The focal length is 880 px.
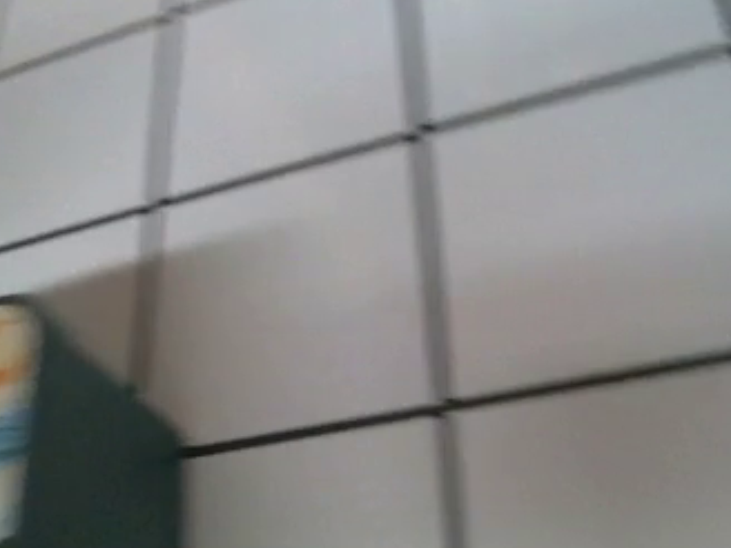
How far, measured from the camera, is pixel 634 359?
233 millimetres

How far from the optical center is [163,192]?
0.326m

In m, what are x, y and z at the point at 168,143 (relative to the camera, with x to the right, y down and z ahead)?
(-0.075, -0.049, 0.339)

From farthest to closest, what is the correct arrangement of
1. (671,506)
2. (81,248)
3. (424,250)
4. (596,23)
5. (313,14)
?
(313,14) > (81,248) > (596,23) > (424,250) > (671,506)

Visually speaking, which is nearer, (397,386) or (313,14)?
(397,386)

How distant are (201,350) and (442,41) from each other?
0.449ft

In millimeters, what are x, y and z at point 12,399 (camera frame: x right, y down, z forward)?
(-79, 28, 193)

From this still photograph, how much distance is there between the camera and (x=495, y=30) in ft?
1.027

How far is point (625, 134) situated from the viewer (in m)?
0.272

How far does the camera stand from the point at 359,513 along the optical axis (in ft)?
0.769

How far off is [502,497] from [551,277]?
0.066 meters

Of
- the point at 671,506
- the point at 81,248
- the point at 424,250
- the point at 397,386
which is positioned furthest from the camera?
the point at 81,248

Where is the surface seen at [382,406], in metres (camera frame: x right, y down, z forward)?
(0.005, 0.038, 0.250)

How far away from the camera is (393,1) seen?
33.8 cm

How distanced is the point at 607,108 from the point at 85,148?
0.200 meters

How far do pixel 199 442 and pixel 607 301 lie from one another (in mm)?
126

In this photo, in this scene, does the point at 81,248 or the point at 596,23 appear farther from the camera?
the point at 81,248

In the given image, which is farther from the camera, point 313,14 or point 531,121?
point 313,14

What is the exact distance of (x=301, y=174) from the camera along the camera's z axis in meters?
0.307

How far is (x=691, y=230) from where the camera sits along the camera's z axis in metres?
0.248

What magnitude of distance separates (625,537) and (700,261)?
0.260ft

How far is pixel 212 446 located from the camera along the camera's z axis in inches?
10.28
